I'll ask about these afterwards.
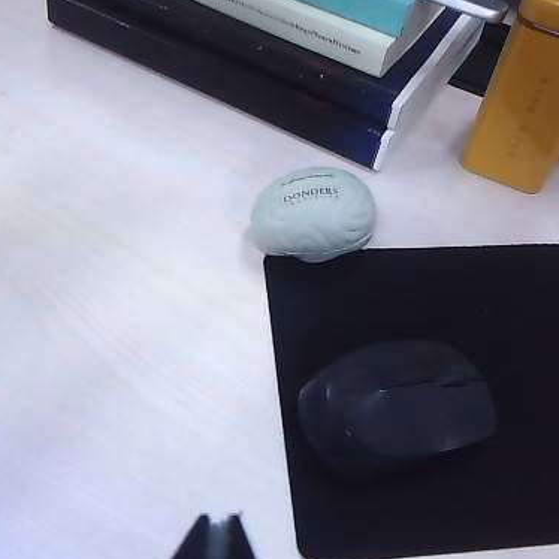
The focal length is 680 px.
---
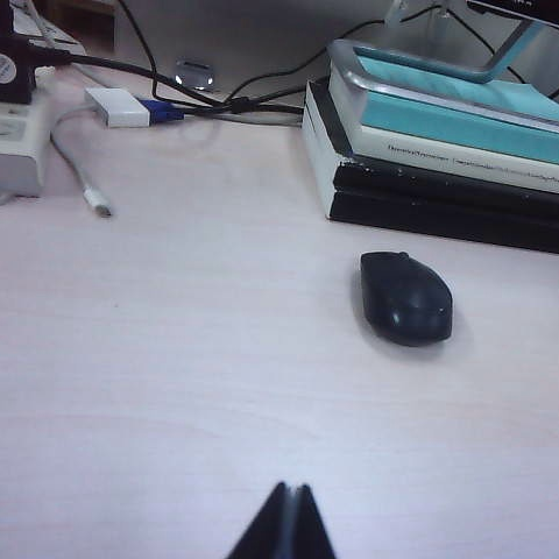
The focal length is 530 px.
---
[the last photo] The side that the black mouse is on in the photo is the right.
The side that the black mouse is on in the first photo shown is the right.
